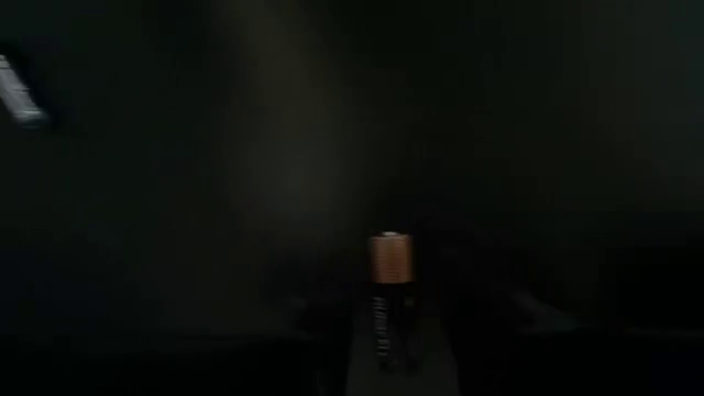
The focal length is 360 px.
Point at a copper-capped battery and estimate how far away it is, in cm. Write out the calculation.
Pixel: (392, 259)
Edges: (390, 232), (393, 282)
Span in pixels = sqrt((393 - 390)^2 + (282 - 232)^2) = 50 px
True span ≈ 1.8 cm
Depth = focal length * true span / span in pixels = 360 * 1.8 / 50 = 13.0 cm
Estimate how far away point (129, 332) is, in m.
0.14
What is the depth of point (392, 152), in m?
0.14
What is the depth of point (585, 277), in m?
0.13
